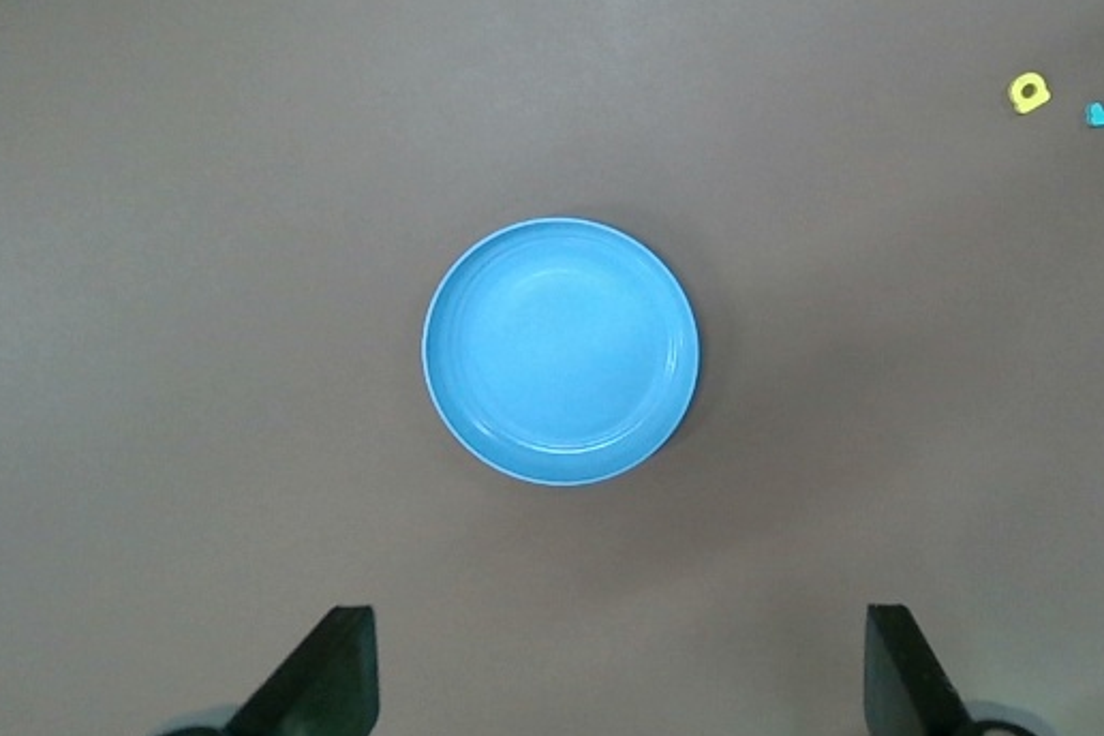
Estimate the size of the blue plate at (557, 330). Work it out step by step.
True size ≈ 19.9 cm
Edges: (422, 351), (698, 351)
Size in the image = 698 - 422 = 276 px
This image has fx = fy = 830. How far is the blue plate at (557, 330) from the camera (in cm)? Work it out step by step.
Depth = focal length * true size / size in the image = 830 * 19.9 / 276 = 59.8 cm
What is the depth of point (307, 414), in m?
0.622
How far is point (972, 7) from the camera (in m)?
0.581
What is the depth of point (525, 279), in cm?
60.3
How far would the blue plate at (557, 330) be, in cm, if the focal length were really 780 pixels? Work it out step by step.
Depth = focal length * true size / size in the image = 780 * 19.9 / 276 = 56.2 cm
